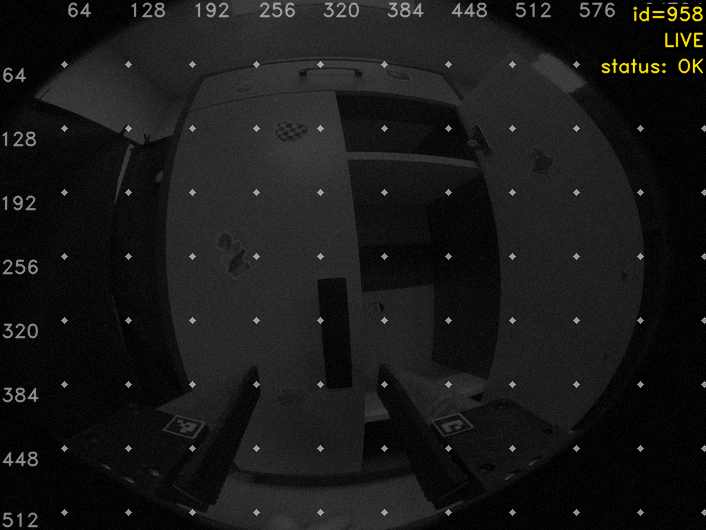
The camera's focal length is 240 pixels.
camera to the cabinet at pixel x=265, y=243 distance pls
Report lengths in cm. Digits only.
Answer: 25.9
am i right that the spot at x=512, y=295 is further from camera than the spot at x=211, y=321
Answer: yes
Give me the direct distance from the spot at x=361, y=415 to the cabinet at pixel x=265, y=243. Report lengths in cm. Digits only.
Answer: 29.8
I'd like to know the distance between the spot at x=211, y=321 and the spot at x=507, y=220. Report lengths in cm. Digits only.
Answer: 43.2
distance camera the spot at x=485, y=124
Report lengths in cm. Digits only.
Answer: 26.6
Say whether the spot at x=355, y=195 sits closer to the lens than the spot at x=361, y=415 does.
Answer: no
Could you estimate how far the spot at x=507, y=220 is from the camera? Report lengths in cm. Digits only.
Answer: 28.9
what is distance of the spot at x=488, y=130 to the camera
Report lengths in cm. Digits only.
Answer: 26.5
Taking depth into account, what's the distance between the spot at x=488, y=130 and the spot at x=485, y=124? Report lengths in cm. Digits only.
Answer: 1.6
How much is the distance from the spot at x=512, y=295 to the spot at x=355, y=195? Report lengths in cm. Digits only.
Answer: 37.3
